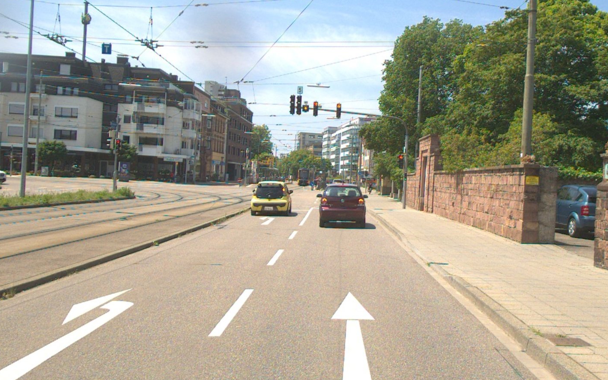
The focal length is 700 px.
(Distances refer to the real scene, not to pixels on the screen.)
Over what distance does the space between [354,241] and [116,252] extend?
6493mm

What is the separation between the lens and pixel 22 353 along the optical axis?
629 cm

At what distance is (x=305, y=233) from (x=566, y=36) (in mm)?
26217

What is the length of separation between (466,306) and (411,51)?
159ft

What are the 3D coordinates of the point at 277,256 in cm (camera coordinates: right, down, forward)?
(-54, 129, 1434)

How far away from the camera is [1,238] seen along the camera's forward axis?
51.4 feet

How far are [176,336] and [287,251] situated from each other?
8418 mm

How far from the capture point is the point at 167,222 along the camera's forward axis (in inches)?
875

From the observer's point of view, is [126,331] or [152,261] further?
[152,261]

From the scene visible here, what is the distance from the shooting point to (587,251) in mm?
15798

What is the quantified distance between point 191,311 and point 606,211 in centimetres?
833

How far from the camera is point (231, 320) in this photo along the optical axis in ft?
25.3

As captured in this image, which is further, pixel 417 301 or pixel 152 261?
pixel 152 261

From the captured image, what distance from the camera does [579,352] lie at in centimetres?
578

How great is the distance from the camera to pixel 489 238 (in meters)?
18.3

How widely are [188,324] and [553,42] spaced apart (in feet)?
115

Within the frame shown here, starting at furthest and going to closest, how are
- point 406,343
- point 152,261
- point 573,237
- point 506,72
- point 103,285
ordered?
point 506,72 > point 573,237 > point 152,261 > point 103,285 > point 406,343

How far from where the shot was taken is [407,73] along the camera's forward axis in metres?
53.2

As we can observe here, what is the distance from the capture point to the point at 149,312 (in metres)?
8.25

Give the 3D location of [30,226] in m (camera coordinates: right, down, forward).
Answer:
(-7.15, 0.92, 18.78)

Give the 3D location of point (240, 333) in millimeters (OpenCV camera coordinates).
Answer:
(-635, 1369, 7060)

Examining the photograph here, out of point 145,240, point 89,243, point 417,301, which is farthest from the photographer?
point 145,240

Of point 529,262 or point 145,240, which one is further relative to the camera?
point 145,240
